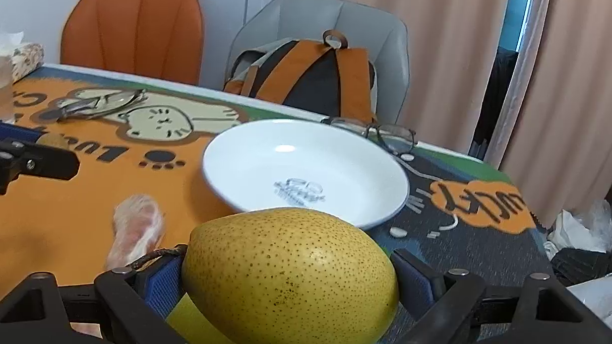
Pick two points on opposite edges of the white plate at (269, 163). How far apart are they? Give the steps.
Physical span ≈ 20.3 cm
Edges: (203, 156), (408, 185)
Span in pixels = sqrt((408 - 203)^2 + (185 - 156)^2) = 207 px
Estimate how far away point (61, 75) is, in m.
0.62
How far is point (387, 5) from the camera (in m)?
1.44
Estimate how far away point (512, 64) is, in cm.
144.8
